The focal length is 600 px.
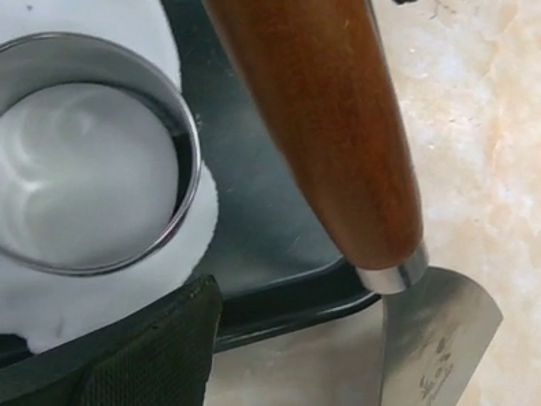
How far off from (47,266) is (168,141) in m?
0.06

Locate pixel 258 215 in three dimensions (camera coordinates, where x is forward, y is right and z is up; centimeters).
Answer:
(22.7, -0.3, -0.5)

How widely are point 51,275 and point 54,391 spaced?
134mm

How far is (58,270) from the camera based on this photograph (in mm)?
209

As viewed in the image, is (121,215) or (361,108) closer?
(361,108)

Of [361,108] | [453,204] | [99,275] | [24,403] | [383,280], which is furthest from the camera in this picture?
[453,204]

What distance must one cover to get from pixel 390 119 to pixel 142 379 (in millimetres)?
63

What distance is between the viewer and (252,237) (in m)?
0.23

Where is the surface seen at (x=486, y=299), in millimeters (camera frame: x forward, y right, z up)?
(233, 89, -40)

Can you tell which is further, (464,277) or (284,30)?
(464,277)

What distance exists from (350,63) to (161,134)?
137 mm

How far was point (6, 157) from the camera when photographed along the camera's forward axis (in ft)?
0.71

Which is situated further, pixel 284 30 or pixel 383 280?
pixel 383 280

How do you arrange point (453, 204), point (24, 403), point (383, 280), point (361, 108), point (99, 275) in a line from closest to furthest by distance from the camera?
point (24, 403)
point (361, 108)
point (383, 280)
point (99, 275)
point (453, 204)

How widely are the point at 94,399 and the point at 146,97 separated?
147 mm

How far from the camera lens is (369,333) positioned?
0.741 feet

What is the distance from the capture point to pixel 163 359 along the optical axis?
116mm

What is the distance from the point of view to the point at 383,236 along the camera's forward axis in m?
0.12

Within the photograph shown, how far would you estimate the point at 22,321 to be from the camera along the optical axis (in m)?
0.21

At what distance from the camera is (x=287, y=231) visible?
227 mm

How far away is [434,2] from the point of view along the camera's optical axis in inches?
9.94

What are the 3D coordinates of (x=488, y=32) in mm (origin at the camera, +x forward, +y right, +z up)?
(254, 97, 77)

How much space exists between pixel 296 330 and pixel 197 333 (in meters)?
0.07
